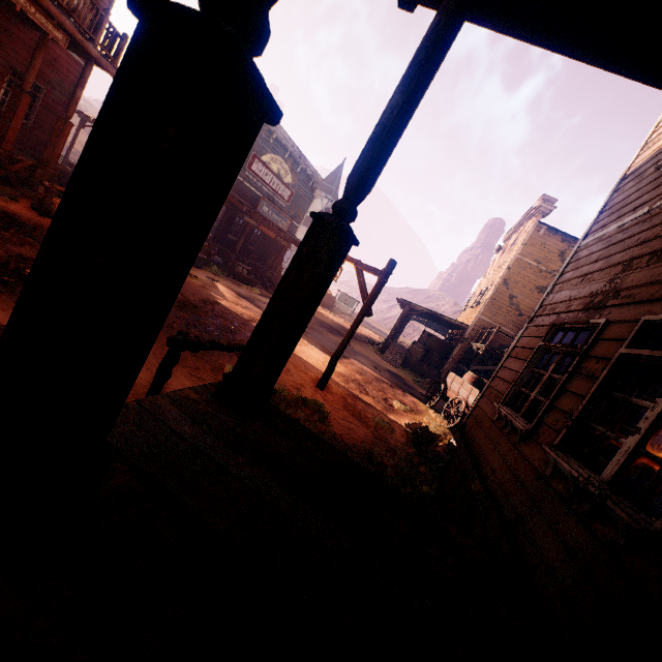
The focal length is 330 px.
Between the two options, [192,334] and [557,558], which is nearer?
[557,558]

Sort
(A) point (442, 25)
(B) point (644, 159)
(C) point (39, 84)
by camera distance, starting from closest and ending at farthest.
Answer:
(A) point (442, 25)
(B) point (644, 159)
(C) point (39, 84)

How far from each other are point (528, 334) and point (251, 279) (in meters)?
14.2

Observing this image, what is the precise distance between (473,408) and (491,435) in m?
1.58

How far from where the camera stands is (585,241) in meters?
5.69

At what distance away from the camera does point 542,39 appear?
2551mm

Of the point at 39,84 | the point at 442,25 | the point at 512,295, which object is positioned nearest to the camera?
the point at 442,25

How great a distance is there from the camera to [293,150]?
21.6 metres

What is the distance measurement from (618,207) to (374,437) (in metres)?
5.69

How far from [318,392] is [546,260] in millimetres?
17702

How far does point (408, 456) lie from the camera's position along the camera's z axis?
6.21m

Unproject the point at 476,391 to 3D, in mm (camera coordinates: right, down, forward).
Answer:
(4696, 1955, 10695)

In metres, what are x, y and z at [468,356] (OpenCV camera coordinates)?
(8.16, 1.51, 19.72)

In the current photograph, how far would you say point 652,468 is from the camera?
5.64 meters

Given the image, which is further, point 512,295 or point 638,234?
point 512,295

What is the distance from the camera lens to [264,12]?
3.15ft

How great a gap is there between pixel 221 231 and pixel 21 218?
43.2 feet

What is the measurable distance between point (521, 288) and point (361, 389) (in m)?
14.2

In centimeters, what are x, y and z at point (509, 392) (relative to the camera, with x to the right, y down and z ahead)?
(272, 94, 504)

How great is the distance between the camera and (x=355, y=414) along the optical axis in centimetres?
739

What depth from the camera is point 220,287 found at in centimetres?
1317

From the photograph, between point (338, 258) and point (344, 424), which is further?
point (344, 424)

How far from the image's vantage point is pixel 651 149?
5297 millimetres
